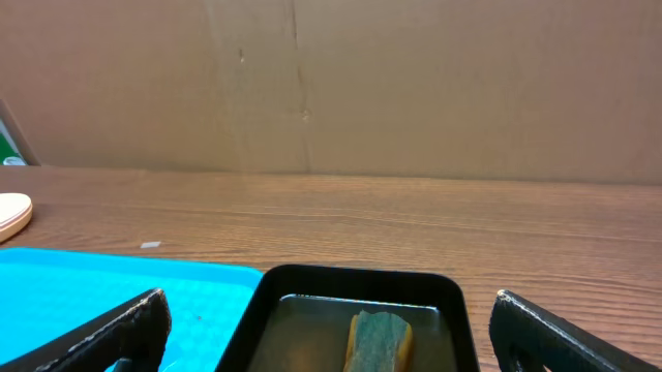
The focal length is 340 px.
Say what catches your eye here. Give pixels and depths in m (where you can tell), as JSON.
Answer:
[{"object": "plates", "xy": [12, 211]}, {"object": "yellow-green sponge", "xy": [380, 336], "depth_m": 0.264}]

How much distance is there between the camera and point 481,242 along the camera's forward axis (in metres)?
0.427

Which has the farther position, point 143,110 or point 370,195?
point 143,110

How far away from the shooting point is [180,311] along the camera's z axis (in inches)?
13.54

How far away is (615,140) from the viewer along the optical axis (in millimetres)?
525

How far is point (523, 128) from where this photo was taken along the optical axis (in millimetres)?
546

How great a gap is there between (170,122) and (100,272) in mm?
362

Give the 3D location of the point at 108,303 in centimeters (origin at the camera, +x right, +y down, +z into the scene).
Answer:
(-23.9, 12.9, 36.2)

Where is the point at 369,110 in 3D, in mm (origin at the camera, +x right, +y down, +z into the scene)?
(73, -130, 585)

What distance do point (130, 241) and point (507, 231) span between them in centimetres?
52.4

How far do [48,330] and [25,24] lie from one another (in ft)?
2.120

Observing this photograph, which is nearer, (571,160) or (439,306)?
(439,306)

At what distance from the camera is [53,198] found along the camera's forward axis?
0.632m

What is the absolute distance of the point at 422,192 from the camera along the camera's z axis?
564 mm

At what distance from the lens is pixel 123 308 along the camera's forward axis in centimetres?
7.8

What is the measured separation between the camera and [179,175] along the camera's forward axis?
705 mm

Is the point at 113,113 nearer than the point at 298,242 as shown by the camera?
No

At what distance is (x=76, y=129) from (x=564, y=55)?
0.962m
